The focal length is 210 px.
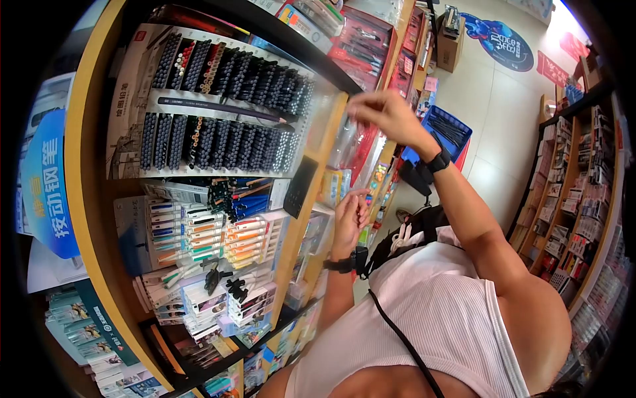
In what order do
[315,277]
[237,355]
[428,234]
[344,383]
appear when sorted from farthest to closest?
[315,277] > [237,355] > [428,234] > [344,383]

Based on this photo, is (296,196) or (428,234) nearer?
(428,234)

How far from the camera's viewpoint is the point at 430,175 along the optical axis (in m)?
0.30

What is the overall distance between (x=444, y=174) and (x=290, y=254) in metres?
0.45

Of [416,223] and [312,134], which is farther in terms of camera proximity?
[416,223]

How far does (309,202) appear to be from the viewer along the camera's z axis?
518 millimetres

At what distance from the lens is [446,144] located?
0.82 m

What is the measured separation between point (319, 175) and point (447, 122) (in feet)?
2.52

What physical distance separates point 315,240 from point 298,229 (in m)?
0.19

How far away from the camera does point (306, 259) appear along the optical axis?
2.582 feet

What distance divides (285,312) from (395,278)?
701 mm

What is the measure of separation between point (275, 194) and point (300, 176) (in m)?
0.08

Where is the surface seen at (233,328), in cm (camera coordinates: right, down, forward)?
(-31.2, 38.8, 53.8)

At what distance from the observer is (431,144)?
0.914ft

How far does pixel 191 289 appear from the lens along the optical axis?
44.5 cm

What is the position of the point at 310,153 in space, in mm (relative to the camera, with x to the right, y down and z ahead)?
(-44, -140, 487)

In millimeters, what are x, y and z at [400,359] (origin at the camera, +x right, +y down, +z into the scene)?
(70, 145, 151)

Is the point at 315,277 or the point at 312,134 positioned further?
the point at 315,277

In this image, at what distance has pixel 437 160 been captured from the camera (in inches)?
11.15

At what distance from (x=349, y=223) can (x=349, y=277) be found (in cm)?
13.7

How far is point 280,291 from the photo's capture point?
0.62 metres

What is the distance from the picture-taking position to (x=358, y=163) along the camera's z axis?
0.65 m

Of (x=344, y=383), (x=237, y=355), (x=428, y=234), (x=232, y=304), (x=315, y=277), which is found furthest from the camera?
(x=315, y=277)
